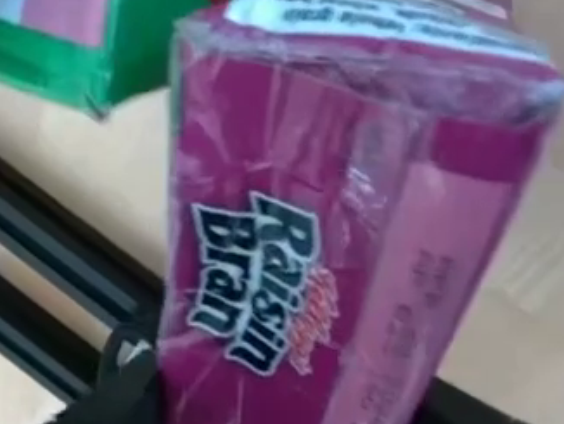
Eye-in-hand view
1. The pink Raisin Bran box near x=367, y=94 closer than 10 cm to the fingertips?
yes
